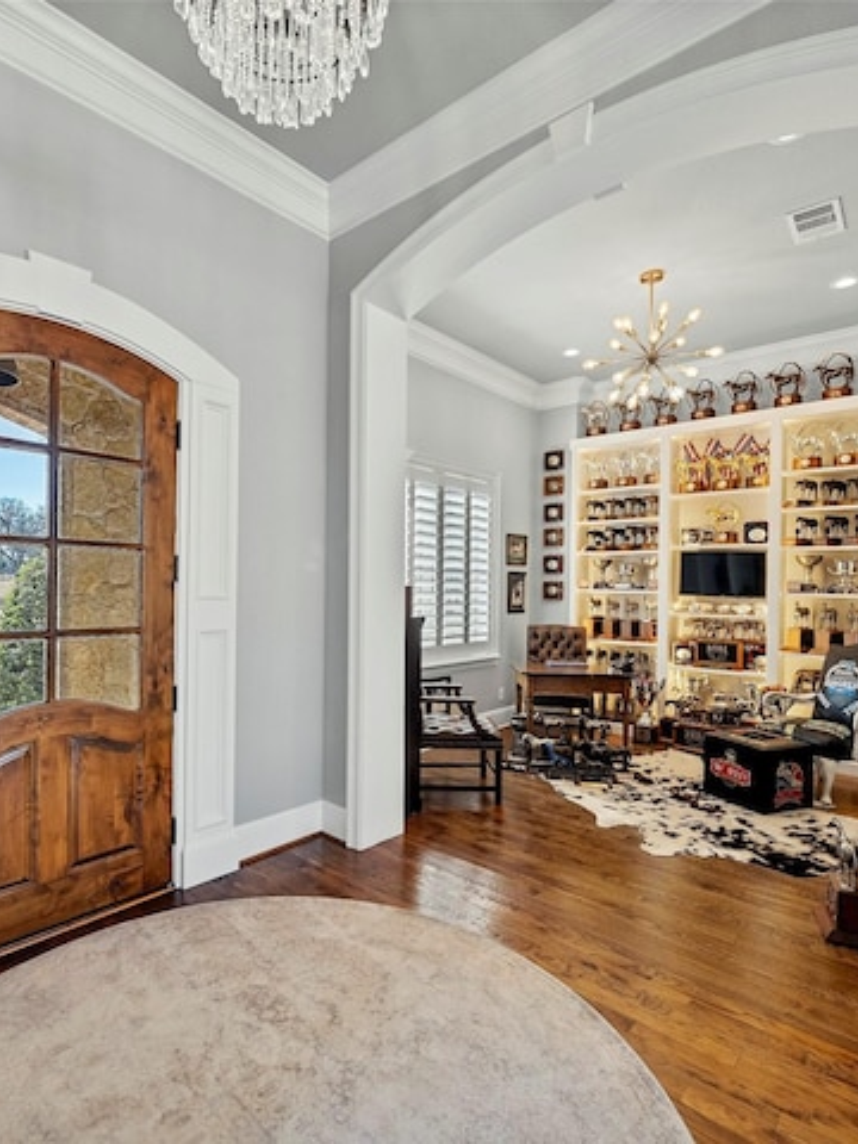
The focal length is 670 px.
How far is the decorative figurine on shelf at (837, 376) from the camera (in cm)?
538.7
